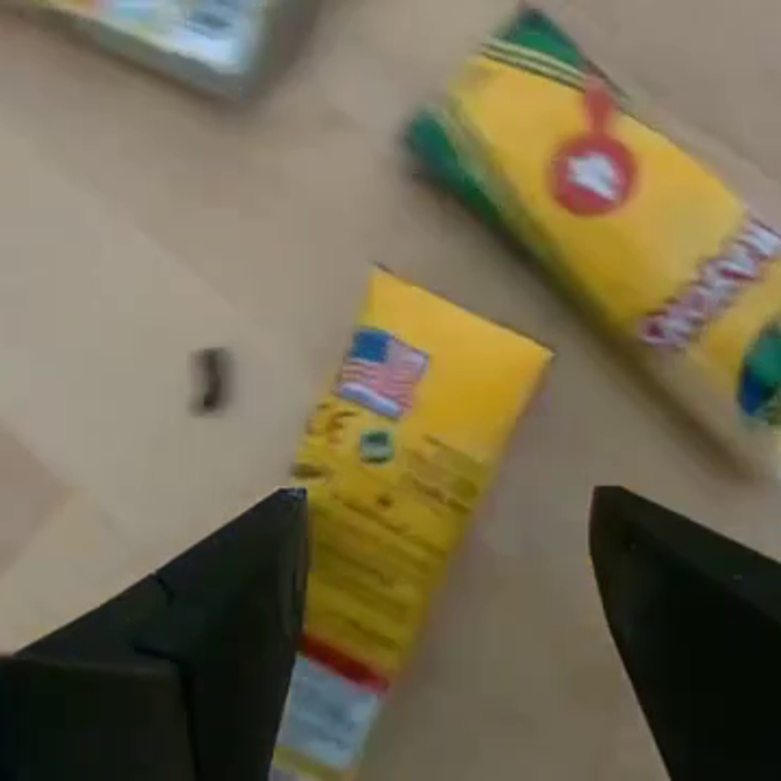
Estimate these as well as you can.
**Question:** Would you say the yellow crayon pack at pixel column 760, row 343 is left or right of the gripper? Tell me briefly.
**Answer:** Right, I think.

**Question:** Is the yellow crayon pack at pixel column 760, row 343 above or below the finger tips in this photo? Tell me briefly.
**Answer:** In the photo, the yellow crayon pack at pixel column 760, row 343 is above the finger tips.

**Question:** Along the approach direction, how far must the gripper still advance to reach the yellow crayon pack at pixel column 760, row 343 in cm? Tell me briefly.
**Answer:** Still 1.3 centimeters.

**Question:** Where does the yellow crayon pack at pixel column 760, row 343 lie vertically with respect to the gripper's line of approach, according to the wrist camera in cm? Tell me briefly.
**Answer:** Nudge it 2.3 centimeters up.

